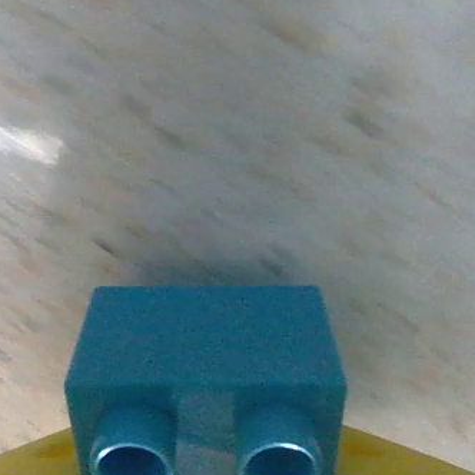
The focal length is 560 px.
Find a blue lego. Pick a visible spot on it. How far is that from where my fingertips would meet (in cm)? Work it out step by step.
Where the fingertips would meet: at (210, 454), depth ≈ 9.3 cm
Blue lego: at (208, 391), depth ≈ 6.4 cm
Ahead = object depth − fingertip depth = 6.4 − 9.3 = -2.9 cm
Right of the fingertips ≈ -0.1 cm
Down from the fingertips ≈ -1.8 cm
Distance = √(ahead² + right² + down²) = √((-2.9)² + (-0.1)² + (-1.8)²) = 3.4 cm
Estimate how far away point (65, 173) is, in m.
0.079
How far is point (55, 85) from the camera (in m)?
0.072
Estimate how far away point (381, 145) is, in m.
0.075
